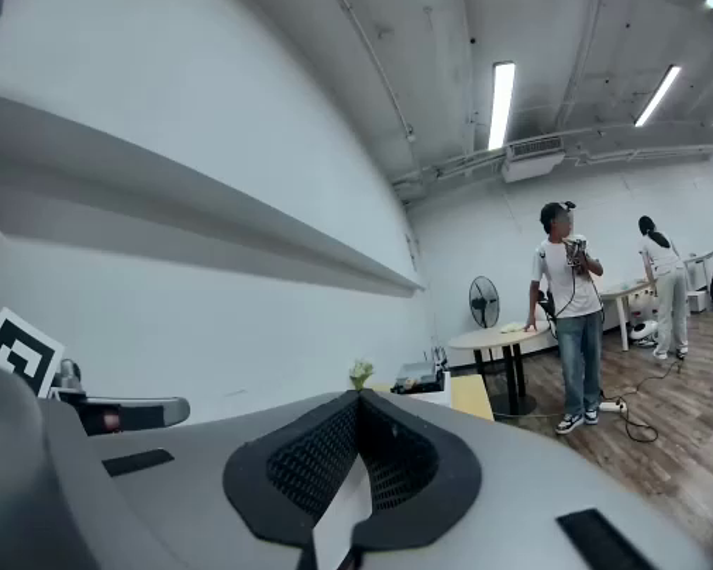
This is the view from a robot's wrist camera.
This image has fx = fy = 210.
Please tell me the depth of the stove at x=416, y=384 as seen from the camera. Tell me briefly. 74.2 cm or so.
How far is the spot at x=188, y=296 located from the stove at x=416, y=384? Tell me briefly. That's roughly 78.3 cm.
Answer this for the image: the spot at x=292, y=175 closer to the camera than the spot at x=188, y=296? no
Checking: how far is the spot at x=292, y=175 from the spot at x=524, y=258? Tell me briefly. Looks like 350.0 cm.
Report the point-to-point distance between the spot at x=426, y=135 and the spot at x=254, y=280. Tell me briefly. About 278.0 cm, straight-line.
